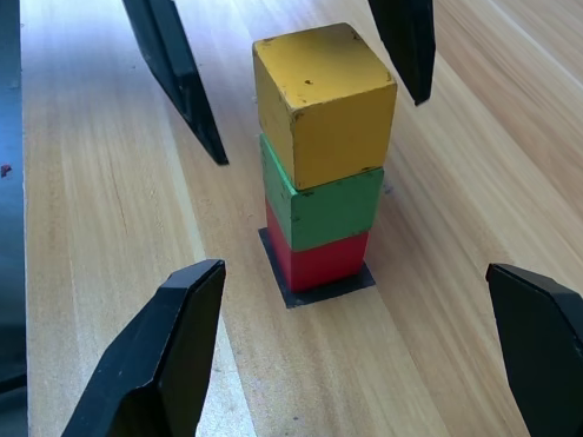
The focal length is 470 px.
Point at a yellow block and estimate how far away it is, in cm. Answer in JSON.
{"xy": [325, 90], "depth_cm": 15.0}
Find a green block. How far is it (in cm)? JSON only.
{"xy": [332, 211], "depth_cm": 19.3}
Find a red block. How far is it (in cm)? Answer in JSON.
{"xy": [312, 267], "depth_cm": 22.7}
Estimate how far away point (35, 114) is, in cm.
31.2
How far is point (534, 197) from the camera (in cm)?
28.7
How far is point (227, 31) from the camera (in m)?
0.38
